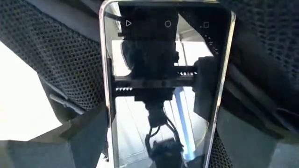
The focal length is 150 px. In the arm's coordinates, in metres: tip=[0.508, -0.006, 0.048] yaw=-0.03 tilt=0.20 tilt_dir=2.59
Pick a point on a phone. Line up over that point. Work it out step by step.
Phone: at (163, 84)
Spot straight below the gripper: (163, 110)
Error right in the picture ≈ 0.000 m
Error up in the picture ≈ 0.023 m
Picture right, in the arm's axes = (cos(yaw), sin(yaw)) = (cos(-0.03), sin(-0.03)) = (1.000, -0.030)
Picture up, in the arm's axes = (-sin(yaw), cos(yaw)) = (0.030, 1.000)
Move = error right × picture right + error up × picture up = 0.000 × (1.000, -0.030) + 0.023 × (0.030, 1.000) = (0.001, 0.023) m
Goal = tip + move = (0.508, -0.006) + (0.001, 0.023) = (0.509, 0.017) m
Distance to move = √(0.001² + 0.023²) = 0.023 m
Already lined up (within 0.02 m)? 0.023 ≥ 0.02, so no
